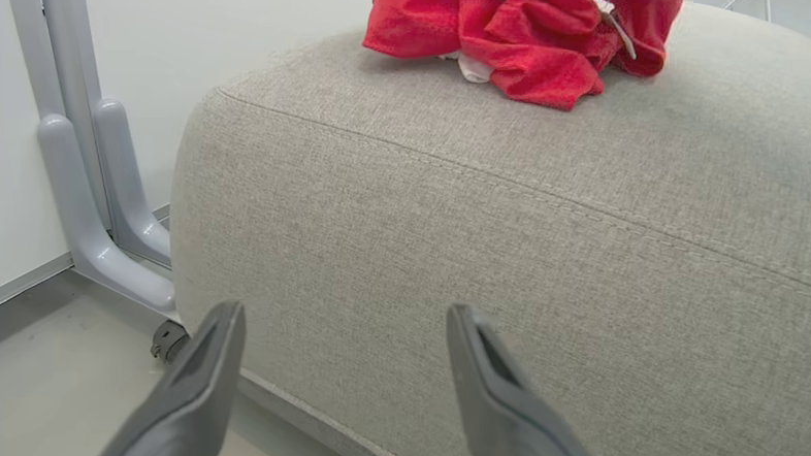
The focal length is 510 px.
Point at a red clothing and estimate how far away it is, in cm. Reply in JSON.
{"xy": [526, 10], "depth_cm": 27.7}
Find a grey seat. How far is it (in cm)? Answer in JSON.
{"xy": [598, 277], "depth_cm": 24.0}
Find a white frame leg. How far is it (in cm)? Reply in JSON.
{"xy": [82, 143], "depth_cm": 55.1}
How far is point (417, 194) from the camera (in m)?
0.278
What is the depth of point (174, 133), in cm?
66.6
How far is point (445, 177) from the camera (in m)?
0.274
